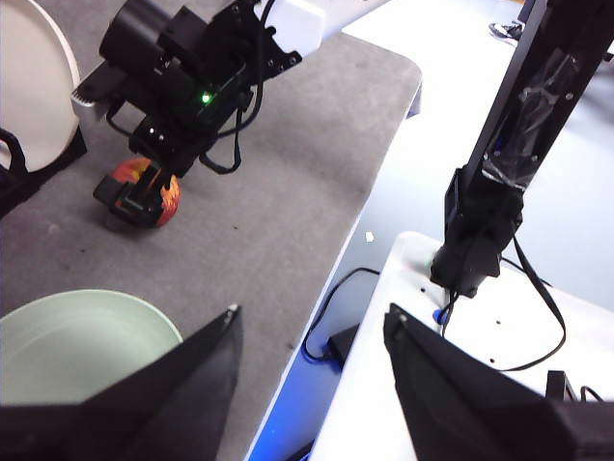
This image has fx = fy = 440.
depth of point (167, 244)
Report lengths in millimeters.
511 mm
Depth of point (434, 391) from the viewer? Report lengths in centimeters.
9.2 cm
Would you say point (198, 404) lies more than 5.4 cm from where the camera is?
yep
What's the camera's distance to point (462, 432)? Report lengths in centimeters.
8.1 cm
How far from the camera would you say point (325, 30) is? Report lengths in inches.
13.8 in
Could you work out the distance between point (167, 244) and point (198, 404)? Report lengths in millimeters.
440 mm
